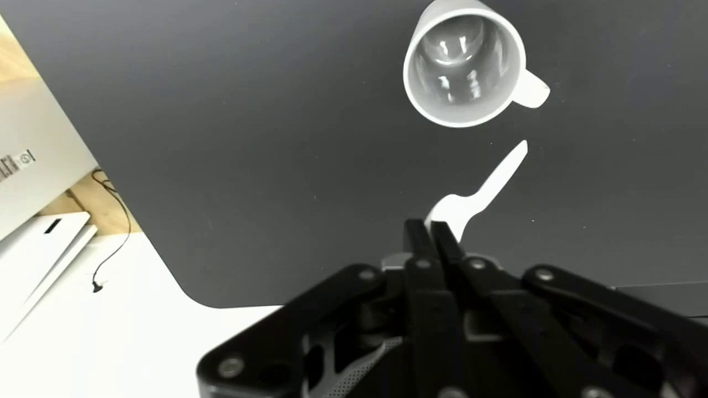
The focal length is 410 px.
- I need the actual distance from pixel (249,88) to pixel (74,100), not the on-screen one.
Options: 9.1 inches | 15.3 inches | 25.9 inches | 5.4 inches
- 9.1 inches
- Say whether pixel (249,88) is located less than 10 inches from the camera that shot this.
Options: Yes | No
- No
- Which lies at a shorter distance from the camera: pixel (74,100) or pixel (515,90)?
Options: pixel (515,90) | pixel (74,100)
- pixel (515,90)
- How far off is pixel (293,225) from whoever took this picture?
Options: 10.7 inches | 22.4 inches
- 22.4 inches
- Would you say pixel (563,293) sits under 10 inches away from the camera?
Options: Yes | No
- Yes
- Please report the distance between the lens and pixel (26,71).
Options: 52.7 inches | 100.9 inches | 27.5 inches | 14.4 inches
- 52.7 inches
- Pixel (243,266) — depth?
Options: 40.9 inches | 67.5 inches | 24.8 inches
- 24.8 inches
